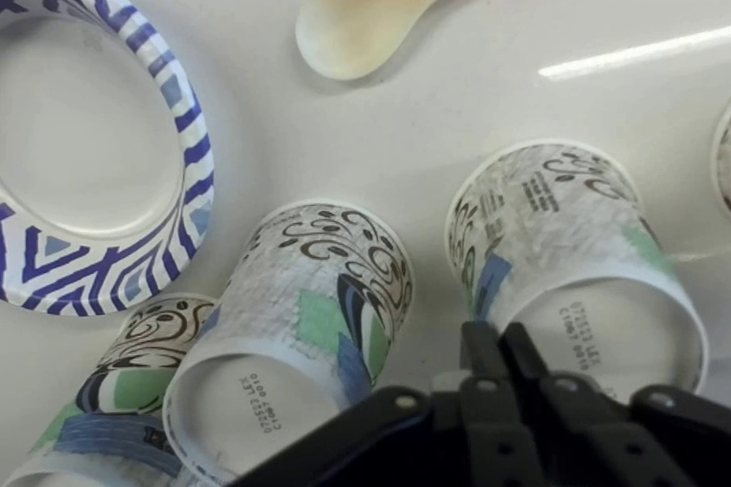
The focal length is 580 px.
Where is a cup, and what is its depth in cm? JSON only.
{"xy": [285, 361], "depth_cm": 17.7}
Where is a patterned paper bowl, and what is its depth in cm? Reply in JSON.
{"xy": [50, 160], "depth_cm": 27.3}
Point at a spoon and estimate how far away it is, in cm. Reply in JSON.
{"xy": [352, 32], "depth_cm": 23.1}
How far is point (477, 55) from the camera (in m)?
0.24
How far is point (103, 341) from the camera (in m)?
0.32
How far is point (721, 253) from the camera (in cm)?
26.4
